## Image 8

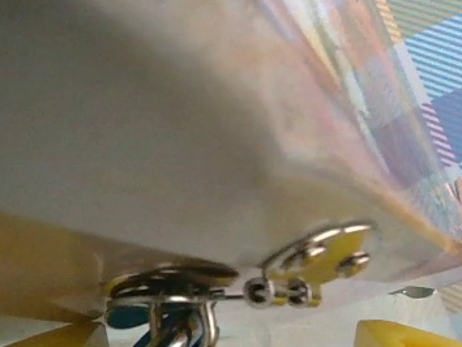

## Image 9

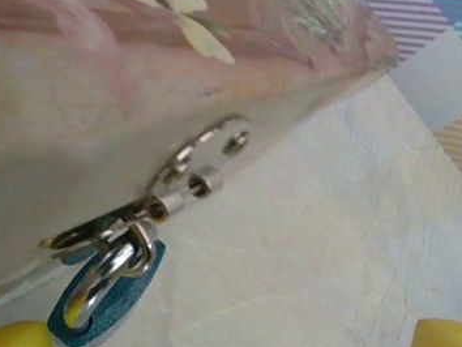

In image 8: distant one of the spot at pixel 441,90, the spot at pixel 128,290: the spot at pixel 441,90
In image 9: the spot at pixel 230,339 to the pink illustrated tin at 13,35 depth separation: 11 centimetres
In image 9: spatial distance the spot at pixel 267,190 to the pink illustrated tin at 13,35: 19 centimetres
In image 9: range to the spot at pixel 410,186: 38 centimetres
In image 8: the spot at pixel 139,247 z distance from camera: 6 centimetres
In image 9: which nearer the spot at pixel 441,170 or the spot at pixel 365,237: the spot at pixel 365,237
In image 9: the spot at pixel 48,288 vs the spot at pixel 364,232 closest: the spot at pixel 48,288
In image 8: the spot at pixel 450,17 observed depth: 65 centimetres
